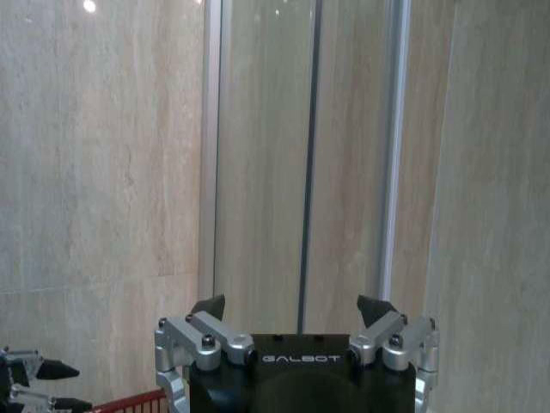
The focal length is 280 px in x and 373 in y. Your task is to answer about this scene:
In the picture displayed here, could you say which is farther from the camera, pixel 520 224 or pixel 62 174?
pixel 520 224

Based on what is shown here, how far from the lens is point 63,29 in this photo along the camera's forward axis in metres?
0.49

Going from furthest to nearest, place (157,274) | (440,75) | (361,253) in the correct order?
(440,75) > (157,274) > (361,253)

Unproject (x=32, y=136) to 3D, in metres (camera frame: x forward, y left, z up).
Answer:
(0.486, 0.426, 0.097)

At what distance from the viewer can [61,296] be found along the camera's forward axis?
0.53 m

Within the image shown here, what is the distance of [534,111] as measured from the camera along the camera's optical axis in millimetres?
746

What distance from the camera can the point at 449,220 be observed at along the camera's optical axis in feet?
3.02

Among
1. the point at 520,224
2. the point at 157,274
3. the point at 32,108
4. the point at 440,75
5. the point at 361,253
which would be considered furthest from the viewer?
the point at 440,75

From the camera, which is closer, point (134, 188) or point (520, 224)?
point (134, 188)

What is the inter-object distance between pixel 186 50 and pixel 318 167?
42.8cm

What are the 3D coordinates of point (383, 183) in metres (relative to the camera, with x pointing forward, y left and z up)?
(0.244, -0.094, 0.018)

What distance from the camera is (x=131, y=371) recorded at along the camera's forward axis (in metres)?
0.60

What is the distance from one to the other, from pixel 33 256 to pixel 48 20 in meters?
0.31

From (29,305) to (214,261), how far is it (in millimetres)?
337

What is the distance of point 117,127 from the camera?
0.54 meters

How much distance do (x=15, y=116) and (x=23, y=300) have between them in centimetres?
24.6

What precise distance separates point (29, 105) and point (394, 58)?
58.1cm

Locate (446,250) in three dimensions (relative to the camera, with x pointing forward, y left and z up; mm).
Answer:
(927, -568, -100)

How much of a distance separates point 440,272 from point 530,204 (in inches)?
11.37

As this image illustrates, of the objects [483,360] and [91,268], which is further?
[483,360]

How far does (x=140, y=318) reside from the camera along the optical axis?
0.60 m

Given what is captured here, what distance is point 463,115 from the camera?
0.90 meters

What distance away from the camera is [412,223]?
0.95 m
